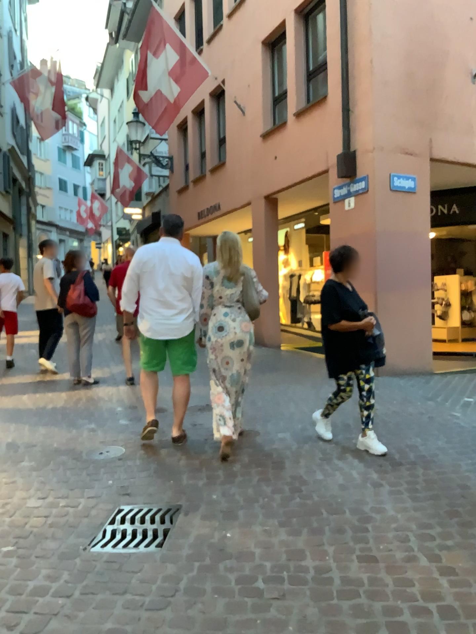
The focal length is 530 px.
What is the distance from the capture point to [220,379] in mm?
4012

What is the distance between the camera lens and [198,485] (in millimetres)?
3275

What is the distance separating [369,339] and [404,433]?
844 mm

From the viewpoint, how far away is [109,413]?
4863 millimetres

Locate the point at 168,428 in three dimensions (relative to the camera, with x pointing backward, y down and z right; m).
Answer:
(-4.12, 0.92, -0.53)

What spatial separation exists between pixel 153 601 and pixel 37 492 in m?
1.37

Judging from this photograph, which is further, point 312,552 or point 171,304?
point 171,304

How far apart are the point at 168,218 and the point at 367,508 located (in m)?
2.52

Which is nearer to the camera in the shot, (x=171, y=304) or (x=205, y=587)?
(x=205, y=587)

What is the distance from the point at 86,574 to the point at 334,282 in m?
2.44

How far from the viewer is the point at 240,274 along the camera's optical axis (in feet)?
13.3

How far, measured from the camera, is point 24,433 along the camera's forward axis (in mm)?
4258

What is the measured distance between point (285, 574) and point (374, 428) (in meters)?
2.13

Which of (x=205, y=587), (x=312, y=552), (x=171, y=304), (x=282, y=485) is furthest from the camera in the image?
(x=171, y=304)

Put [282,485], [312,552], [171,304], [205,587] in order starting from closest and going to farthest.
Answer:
[205,587] < [312,552] < [282,485] < [171,304]

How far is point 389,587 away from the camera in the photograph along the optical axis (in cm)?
216

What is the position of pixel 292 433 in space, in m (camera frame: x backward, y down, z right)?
(-4.20, 0.97, 0.44)

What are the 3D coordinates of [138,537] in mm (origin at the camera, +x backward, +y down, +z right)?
(-2621, 1120, -483)

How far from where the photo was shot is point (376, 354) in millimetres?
3855

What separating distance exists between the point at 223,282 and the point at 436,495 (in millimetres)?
2058

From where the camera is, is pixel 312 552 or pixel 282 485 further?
pixel 282 485

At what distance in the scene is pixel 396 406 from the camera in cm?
479

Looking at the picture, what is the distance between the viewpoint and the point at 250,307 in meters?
4.09
